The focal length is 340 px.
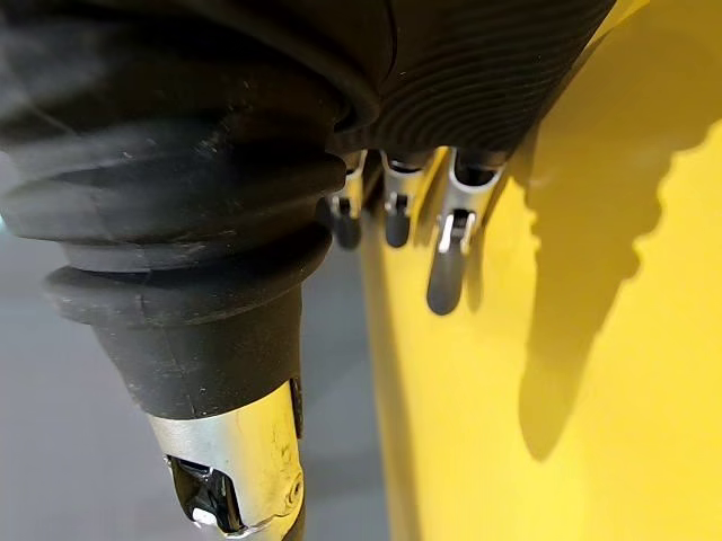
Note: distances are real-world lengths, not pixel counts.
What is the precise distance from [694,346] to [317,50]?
0.096m

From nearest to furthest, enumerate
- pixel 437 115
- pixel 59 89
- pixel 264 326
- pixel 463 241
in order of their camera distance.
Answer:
pixel 59 89 < pixel 264 326 < pixel 437 115 < pixel 463 241

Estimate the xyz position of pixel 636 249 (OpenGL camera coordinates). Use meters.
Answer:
(0.072, 0.009, -0.086)

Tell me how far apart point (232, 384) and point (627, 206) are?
0.104m

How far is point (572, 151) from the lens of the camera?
103 mm

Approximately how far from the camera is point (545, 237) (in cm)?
11.6

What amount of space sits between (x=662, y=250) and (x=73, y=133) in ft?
0.380

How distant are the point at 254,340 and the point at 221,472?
0.031 meters

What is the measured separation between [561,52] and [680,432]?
8.9 centimetres

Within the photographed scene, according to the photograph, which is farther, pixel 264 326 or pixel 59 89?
pixel 264 326

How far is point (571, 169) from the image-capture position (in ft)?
0.338

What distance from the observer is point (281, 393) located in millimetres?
70

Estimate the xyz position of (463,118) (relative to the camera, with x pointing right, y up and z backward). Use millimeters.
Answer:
(29, 44, -90)

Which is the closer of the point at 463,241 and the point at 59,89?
the point at 59,89

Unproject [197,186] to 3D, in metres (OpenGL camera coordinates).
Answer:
(-0.021, 0.013, -0.046)

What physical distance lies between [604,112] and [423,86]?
0.054 m

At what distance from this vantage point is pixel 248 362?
6.3 cm

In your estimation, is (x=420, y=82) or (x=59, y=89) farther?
(x=420, y=82)

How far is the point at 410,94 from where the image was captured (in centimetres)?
7.8

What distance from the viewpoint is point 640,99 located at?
0.082m

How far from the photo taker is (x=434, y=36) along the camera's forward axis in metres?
0.063

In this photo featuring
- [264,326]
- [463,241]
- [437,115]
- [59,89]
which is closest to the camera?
[59,89]

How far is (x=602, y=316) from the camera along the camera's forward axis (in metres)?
0.097
